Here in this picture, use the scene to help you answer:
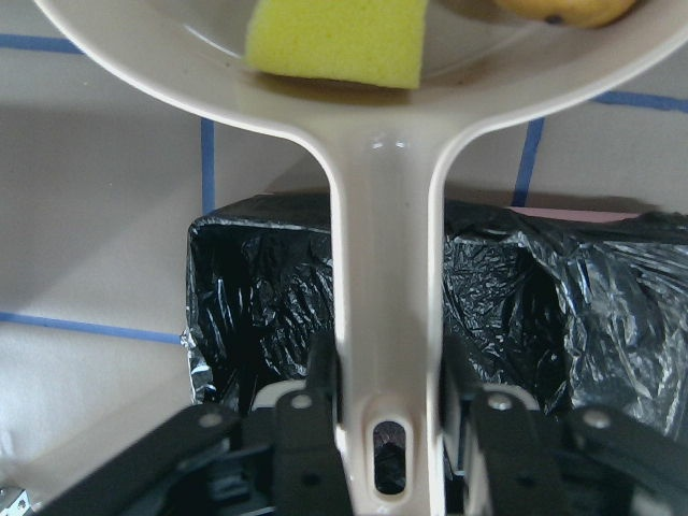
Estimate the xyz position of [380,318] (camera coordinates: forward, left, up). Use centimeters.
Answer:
(13.9, -0.9, -1.7)

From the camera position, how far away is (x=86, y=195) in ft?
1.33

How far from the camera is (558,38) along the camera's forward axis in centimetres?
15.7

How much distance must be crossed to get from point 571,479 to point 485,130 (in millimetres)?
85

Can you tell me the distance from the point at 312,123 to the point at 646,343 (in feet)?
0.94

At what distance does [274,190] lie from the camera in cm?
39.1

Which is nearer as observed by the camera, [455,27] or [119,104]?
[455,27]

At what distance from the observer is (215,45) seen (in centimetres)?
17.2

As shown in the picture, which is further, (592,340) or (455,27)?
(592,340)

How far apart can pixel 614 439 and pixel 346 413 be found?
7.0 cm

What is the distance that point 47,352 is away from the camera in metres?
0.45

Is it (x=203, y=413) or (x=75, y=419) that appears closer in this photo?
(x=203, y=413)

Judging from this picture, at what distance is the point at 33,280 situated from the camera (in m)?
0.43

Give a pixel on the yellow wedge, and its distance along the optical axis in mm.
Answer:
(339,41), 147 mm

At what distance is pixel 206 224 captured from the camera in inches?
13.19

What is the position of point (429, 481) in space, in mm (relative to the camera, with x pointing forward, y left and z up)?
(143, -23, -65)

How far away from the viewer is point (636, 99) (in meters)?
0.35

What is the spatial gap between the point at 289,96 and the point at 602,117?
0.29 m
